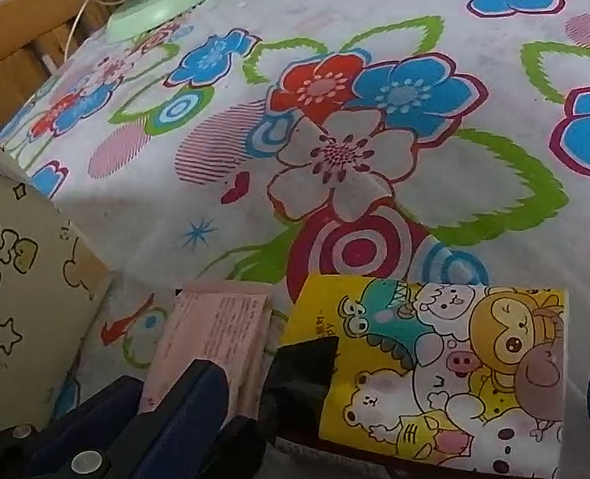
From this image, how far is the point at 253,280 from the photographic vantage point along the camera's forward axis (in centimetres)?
16.8

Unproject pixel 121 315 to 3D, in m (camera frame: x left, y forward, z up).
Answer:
(0.075, 0.183, -0.031)

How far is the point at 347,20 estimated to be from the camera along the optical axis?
0.287 metres

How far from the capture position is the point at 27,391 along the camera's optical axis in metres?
0.150

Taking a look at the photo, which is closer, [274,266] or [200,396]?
[200,396]

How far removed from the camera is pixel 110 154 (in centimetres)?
27.9

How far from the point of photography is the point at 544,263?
0.128 metres

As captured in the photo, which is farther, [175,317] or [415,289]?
[175,317]

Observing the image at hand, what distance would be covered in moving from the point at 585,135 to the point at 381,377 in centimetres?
13.3

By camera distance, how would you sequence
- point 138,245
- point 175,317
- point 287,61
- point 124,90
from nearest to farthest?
point 175,317 < point 138,245 < point 287,61 < point 124,90

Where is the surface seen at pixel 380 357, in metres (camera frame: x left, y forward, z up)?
(-0.020, 0.106, -0.029)

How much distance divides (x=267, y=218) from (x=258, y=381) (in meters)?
0.072

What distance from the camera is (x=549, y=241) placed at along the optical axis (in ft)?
0.435

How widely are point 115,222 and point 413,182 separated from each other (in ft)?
0.501

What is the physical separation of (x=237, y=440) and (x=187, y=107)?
22.0 centimetres

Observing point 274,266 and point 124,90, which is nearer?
point 274,266

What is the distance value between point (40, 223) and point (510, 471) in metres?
0.173

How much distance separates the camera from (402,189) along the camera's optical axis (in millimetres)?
170

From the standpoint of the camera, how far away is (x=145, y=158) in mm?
257

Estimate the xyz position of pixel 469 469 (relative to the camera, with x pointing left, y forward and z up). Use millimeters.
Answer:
(-35, 83, -49)

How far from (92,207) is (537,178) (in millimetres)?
229

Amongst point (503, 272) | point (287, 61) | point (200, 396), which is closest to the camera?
point (200, 396)

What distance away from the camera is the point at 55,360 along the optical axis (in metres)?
0.165
